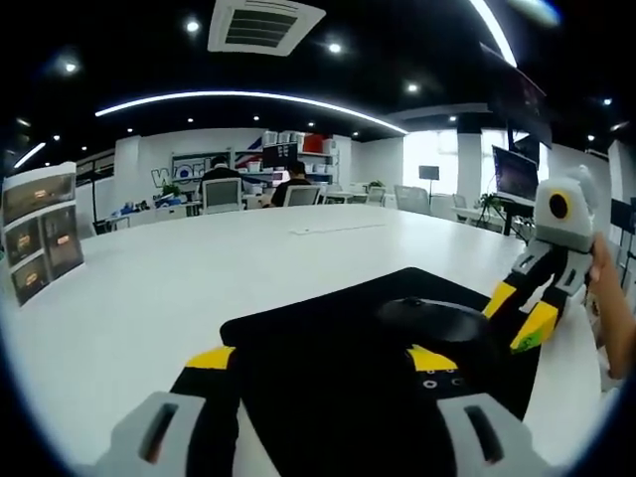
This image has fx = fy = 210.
Camera-to-point at [249, 167] range?
about 4.37 metres
Camera-to-point at [377, 121] range?
about 4.06 metres
Camera-to-point at [263, 307] range?
about 0.18 metres
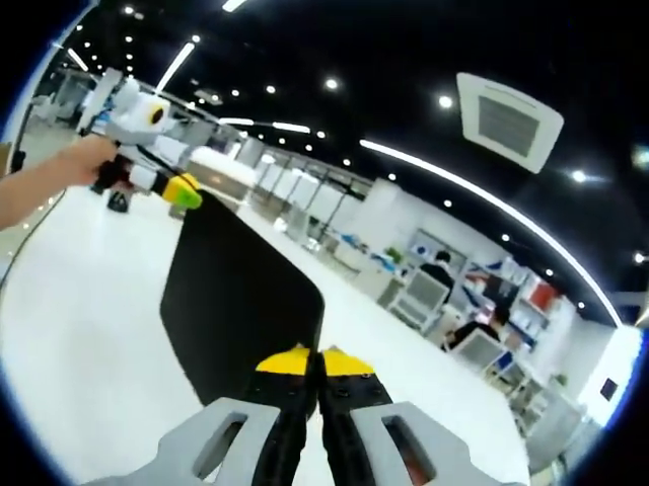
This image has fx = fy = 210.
Camera-to-point at [288, 306] range?
about 0.14 metres
Camera-to-point at [241, 75] range?
about 3.04 metres
Camera-to-point at [287, 317] range?
about 0.13 metres
